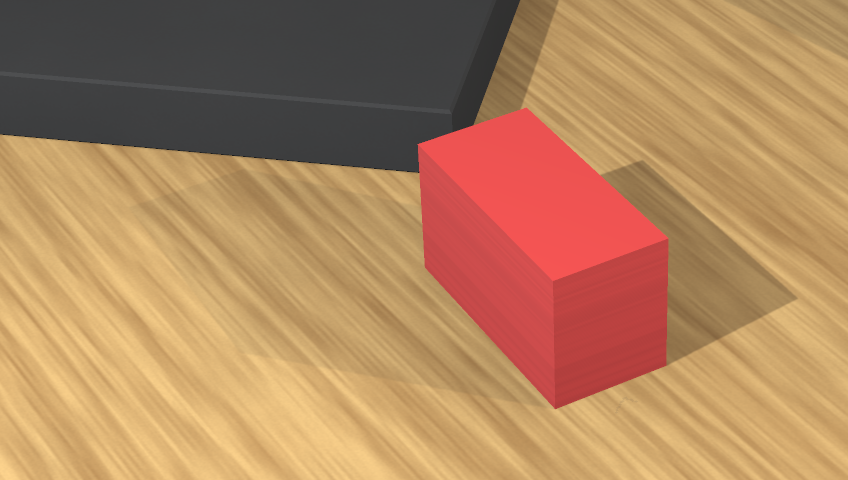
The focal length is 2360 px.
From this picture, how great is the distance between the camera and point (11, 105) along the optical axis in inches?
24.98

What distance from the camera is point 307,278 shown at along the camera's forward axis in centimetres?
58.4

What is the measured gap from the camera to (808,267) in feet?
1.896

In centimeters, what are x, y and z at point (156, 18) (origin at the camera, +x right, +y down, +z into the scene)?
(-7.3, -6.1, 64.8)

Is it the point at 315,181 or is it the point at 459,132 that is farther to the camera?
the point at 315,181

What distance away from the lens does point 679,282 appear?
0.575 metres

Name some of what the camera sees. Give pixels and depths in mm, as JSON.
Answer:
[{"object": "block", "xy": [544, 256], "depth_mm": 525}]

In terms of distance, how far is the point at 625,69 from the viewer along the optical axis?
654 mm

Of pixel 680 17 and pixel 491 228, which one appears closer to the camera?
pixel 491 228

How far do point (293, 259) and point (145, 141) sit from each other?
6.7 cm

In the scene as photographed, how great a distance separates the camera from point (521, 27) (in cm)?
67.5

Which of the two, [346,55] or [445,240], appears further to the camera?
[346,55]

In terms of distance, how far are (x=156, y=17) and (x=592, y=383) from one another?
181 millimetres

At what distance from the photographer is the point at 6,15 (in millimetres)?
653

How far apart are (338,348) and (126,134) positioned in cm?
10.7

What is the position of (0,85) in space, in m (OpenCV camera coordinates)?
(-0.113, -0.041, 0.631)

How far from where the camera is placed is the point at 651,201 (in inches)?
23.75

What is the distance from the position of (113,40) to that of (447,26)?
0.090 meters
